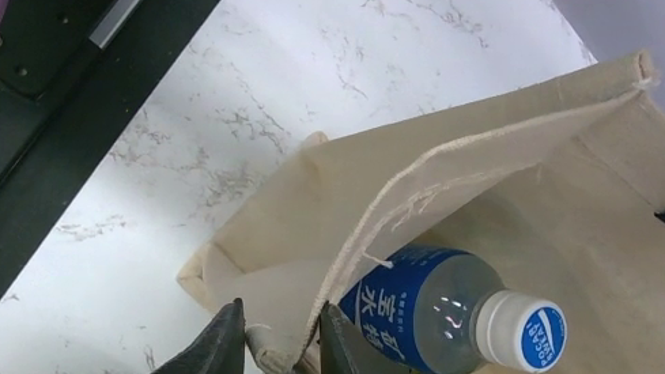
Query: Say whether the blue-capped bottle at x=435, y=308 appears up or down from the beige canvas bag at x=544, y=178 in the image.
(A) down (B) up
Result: A
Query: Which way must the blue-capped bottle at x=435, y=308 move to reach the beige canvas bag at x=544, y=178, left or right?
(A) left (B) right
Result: B
